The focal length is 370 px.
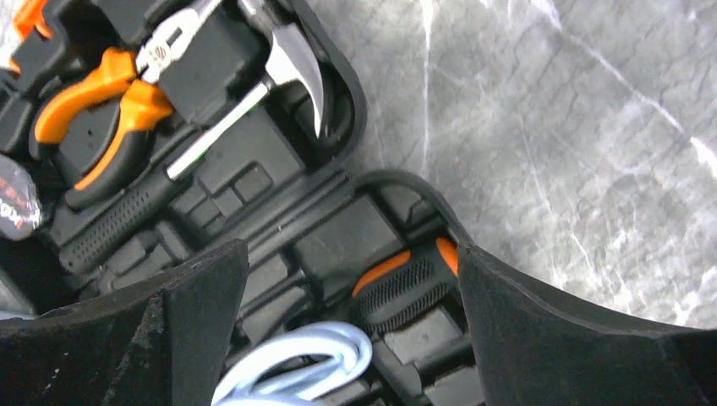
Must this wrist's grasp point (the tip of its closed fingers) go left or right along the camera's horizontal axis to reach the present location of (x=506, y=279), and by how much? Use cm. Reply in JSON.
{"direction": "right", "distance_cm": 4.4}

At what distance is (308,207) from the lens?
179mm

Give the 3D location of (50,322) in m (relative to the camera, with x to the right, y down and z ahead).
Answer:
(-0.056, 0.022, 0.065)

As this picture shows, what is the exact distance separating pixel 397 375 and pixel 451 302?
0.055 m

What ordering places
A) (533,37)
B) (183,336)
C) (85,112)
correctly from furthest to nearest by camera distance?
(85,112), (533,37), (183,336)

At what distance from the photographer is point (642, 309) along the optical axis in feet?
0.624

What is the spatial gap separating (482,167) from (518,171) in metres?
0.018

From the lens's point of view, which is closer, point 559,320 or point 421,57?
point 559,320

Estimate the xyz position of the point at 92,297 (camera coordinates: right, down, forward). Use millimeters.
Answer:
(-183, 64, 243)

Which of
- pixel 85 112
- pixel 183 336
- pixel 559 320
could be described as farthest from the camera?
pixel 85 112

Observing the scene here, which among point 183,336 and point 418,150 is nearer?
point 183,336

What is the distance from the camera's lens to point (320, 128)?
172mm

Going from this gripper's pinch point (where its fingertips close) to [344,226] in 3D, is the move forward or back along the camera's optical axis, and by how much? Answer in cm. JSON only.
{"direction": "forward", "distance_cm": 4.3}

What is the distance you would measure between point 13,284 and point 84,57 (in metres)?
0.159

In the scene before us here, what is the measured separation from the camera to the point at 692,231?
6.95 inches

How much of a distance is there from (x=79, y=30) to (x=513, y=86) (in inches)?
8.55

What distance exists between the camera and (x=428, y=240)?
0.183m

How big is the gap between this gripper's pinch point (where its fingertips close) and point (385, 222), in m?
0.042

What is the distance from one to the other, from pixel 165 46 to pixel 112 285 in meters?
0.153

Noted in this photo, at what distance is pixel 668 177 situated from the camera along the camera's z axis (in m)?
0.173

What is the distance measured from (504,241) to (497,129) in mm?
59

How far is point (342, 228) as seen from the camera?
0.192 m

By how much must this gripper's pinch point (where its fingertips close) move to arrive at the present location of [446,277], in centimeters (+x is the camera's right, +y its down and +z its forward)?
(4.4, 1.7, 2.3)

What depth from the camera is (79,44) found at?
183 mm

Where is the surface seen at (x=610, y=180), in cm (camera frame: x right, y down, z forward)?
(12.0, -1.0, 17.8)

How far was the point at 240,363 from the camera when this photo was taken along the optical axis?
0.583ft
